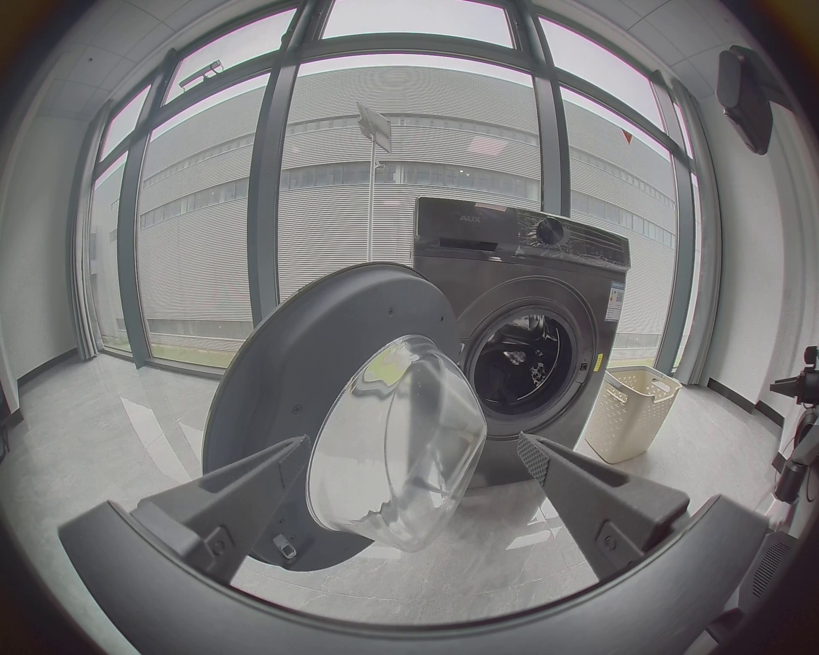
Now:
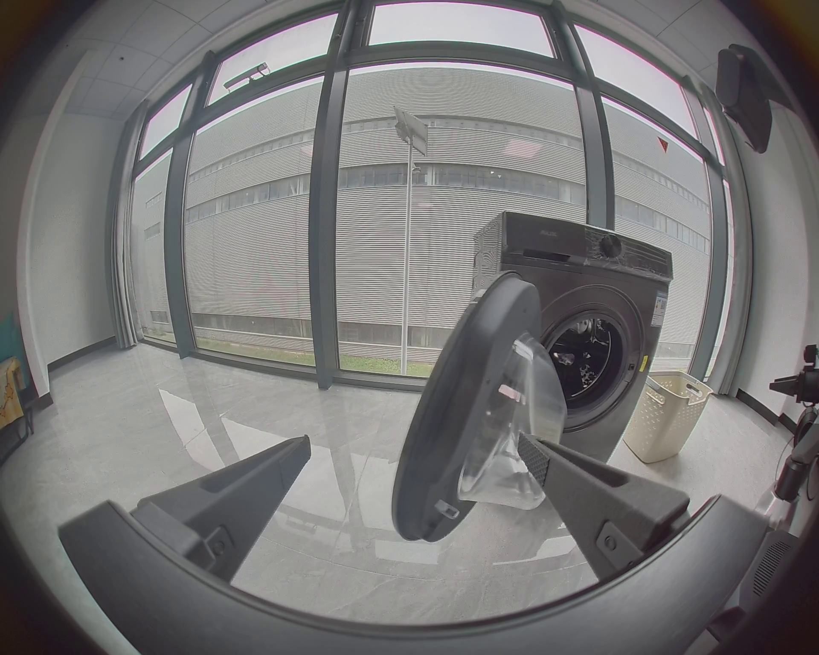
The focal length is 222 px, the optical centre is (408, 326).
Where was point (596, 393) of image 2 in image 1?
[546, 394]
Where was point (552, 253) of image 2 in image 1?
[475, 242]
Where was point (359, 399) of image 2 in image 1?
hidden
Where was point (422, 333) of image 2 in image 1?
hidden
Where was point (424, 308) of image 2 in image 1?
hidden
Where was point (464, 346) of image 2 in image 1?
[249, 364]
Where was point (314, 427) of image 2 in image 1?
hidden
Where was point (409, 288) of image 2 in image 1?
hidden
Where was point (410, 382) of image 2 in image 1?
hidden
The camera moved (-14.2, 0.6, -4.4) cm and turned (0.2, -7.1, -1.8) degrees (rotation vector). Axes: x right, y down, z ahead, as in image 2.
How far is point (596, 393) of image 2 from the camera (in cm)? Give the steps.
Match in image 1: (546, 394)
Lens distortion: too large to triangulate
Depth ≈ 55.2 cm
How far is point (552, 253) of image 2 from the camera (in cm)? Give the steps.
Match in image 1: (475, 242)
Lens distortion: too large to triangulate
Depth ≈ 43.8 cm
